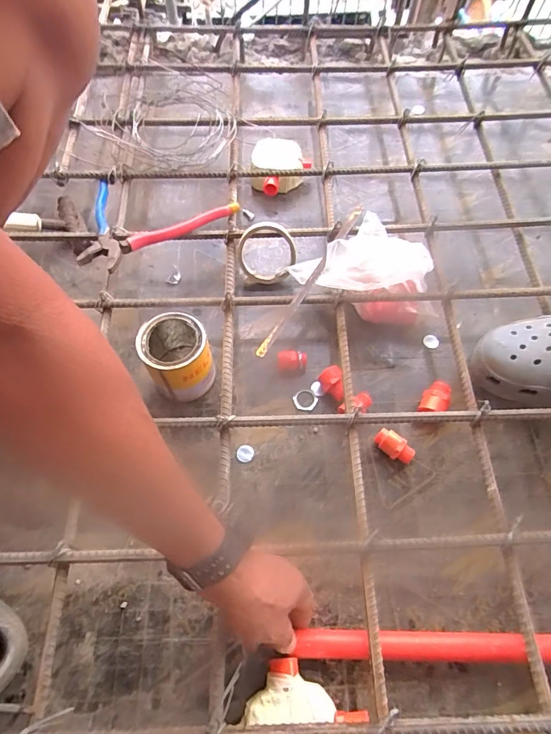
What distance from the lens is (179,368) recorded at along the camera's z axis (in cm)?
50.6

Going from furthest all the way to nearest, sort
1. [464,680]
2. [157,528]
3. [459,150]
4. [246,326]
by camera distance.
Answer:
[459,150] → [246,326] → [464,680] → [157,528]

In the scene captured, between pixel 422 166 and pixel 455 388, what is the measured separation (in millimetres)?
380

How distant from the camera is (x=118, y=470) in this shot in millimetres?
292

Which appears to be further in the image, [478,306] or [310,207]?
[310,207]

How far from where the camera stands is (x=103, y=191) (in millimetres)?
688

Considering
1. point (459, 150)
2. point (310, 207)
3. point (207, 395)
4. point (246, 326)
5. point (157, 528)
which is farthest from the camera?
point (459, 150)

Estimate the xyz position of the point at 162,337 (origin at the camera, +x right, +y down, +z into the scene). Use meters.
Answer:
(-0.153, -0.040, 0.581)

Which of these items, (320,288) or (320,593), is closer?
(320,593)

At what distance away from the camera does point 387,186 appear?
79.0 centimetres

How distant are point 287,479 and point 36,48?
47.3cm

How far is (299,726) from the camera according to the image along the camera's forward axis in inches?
14.74

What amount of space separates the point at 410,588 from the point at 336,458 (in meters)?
0.165

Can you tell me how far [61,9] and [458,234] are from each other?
0.642 m

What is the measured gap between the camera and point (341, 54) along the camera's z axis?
103.5 cm

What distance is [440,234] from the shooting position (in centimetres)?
71.3

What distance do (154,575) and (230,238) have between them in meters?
0.471

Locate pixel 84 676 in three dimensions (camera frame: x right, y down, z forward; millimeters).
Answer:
(-198, 321, 442)

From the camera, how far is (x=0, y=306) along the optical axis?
8.49 inches

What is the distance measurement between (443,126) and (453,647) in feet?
2.930

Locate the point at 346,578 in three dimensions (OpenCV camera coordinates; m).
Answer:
(0.080, 0.239, 0.483)

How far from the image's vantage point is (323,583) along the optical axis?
48.3cm
